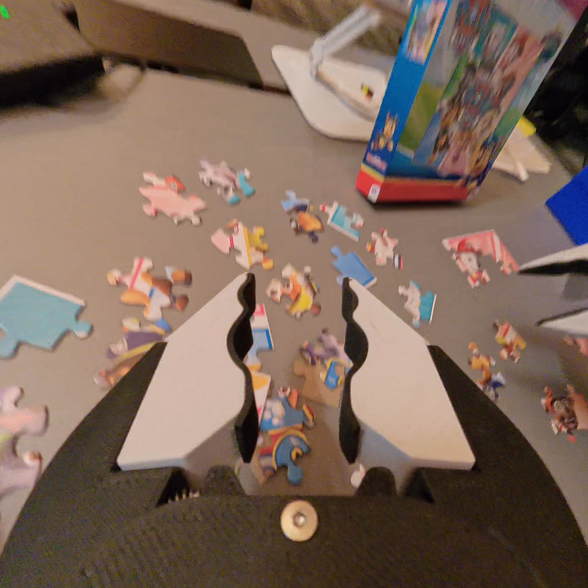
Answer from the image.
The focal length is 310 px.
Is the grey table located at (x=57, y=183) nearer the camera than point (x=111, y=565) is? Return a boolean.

False

